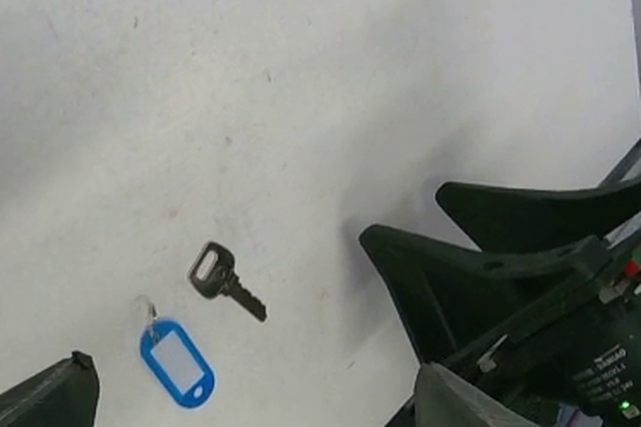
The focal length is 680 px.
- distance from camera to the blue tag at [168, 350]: 0.302 metres
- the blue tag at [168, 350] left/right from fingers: left by 0.043 metres
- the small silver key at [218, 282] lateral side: left
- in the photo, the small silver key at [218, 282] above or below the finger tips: above
